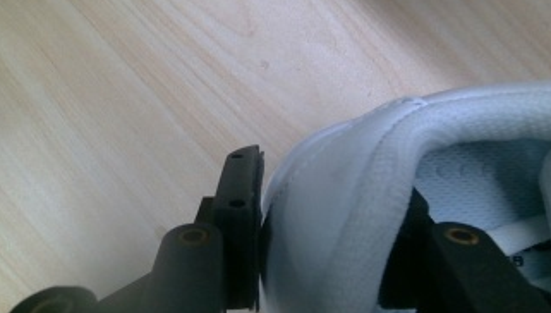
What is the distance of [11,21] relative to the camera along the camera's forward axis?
17.0cm

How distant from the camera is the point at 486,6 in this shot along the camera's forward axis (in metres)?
0.15

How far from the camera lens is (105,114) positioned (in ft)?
0.54

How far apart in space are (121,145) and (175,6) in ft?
0.22

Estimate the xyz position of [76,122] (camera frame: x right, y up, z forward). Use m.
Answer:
(-0.090, 0.015, 0.166)

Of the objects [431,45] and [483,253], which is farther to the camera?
[431,45]

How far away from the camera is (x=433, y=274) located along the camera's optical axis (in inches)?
2.52

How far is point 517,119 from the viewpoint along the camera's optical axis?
0.08m

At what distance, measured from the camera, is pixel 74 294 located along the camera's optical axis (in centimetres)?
5.6

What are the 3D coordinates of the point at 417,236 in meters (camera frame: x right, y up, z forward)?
(0.028, -0.016, 0.074)

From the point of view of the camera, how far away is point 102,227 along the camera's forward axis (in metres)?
0.17

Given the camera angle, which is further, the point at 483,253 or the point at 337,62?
the point at 337,62

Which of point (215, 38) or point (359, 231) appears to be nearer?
point (359, 231)

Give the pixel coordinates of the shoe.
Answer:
(455, 155)

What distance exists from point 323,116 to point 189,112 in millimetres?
58

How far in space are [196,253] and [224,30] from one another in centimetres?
12.1

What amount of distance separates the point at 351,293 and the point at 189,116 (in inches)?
4.55

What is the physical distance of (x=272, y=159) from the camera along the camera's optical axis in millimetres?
159
